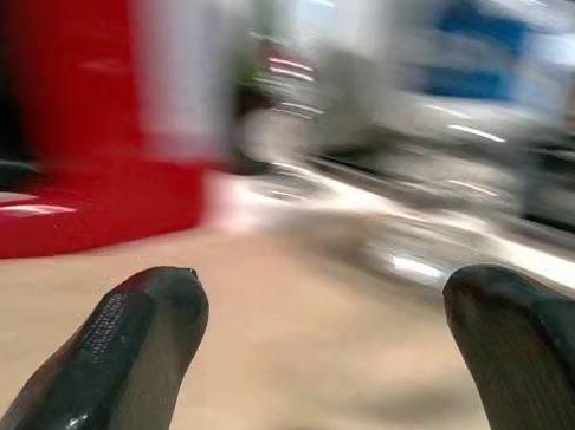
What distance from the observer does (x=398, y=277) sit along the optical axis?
272mm

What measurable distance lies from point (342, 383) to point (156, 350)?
11.4cm

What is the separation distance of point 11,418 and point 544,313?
0.07 m

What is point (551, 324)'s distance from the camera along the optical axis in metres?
0.07

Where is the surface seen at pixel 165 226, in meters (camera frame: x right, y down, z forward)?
(-0.079, 0.007, 0.309)

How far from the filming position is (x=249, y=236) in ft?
1.08

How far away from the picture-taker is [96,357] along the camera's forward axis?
0.202ft

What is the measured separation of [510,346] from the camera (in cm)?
7.5

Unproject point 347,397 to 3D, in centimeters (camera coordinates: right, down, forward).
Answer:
(2.0, 6.3, 16.2)

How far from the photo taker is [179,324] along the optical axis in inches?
3.27

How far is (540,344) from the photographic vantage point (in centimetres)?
6.7

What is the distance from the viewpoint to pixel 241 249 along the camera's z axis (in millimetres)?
305

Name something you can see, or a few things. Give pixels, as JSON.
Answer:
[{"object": "red machine", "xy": [57, 132]}]

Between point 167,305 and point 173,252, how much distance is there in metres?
0.22

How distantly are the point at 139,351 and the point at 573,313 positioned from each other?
0.06 metres
